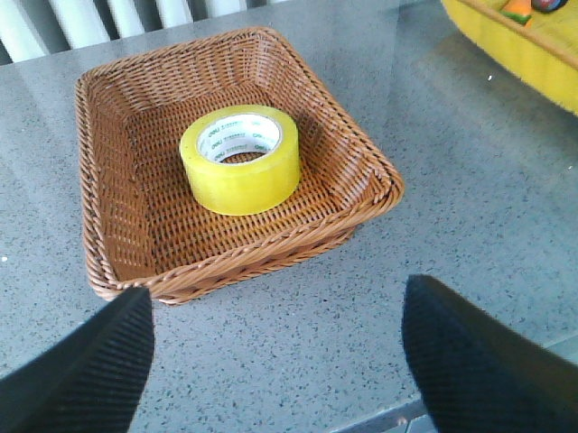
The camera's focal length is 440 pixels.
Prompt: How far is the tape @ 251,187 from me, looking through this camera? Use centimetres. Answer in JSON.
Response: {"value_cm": 37.8}

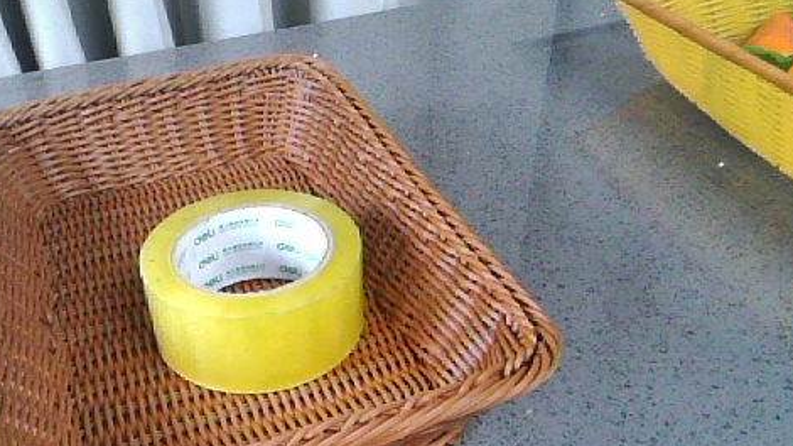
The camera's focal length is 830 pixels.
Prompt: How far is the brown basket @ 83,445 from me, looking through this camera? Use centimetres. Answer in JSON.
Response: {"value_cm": 37.9}

